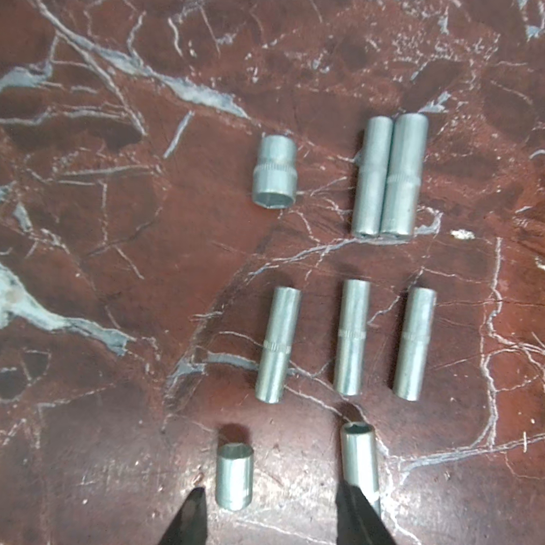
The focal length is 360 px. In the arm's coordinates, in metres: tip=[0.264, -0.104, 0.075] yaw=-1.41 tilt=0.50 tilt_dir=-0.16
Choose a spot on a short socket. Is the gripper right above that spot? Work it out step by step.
Short socket: at (234, 475)
Going straight down, the gripper lands at: (250, 420)
Offset right in the image ≈ -0.008 m
Offset up in the image ≈ -0.016 m
Image right, in the arm's axes = (cos(yaw), sin(yaw)) = (cos(-1.41), sin(-1.41)) = (0.160, -0.987)
Image up, in the arm's axes = (-sin(yaw), cos(yaw)) = (0.987, 0.160)
Move = offset right × image right + offset up × image up = -0.008 × (0.160, -0.987) + (-0.016) × (0.987, 0.160) = (-0.017, 0.005) m
New position = tip + move = (0.264, -0.104) + (-0.017, 0.005) = (0.247, -0.099) m
Length of the move = √((-0.017)² + 0.005²) = 0.018 m
Lined up (within 0.02 m)? 0.018 < 0.02, so yes
